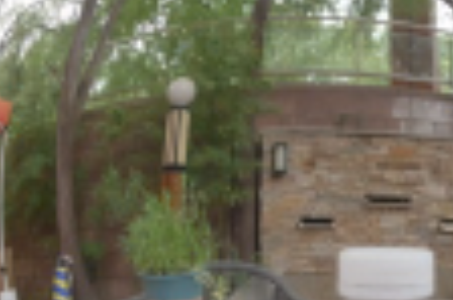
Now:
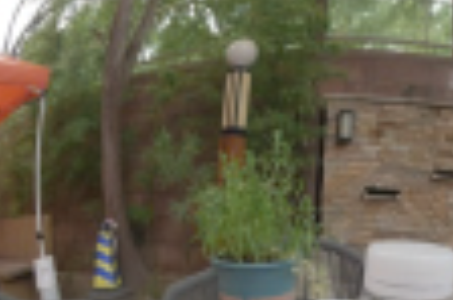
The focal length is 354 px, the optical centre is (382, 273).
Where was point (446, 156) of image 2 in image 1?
[378, 182]
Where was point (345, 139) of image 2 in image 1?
[280, 172]
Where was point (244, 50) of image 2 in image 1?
[183, 89]
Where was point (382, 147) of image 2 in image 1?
[315, 178]
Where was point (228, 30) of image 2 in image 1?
[174, 65]
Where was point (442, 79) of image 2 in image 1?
[373, 107]
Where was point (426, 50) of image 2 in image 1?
[357, 81]
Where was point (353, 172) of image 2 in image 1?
[289, 203]
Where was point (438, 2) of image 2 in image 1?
[375, 30]
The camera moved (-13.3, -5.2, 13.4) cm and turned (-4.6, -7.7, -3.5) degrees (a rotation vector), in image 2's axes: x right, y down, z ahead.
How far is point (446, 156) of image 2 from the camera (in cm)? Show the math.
Same point in image 1: (378, 182)
Lens distortion: too large to triangulate
Estimated depth ≈ 315.2 cm
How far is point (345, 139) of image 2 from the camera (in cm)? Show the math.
Same point in image 1: (280, 172)
Lens distortion: too large to triangulate
Estimated depth ≈ 300.2 cm
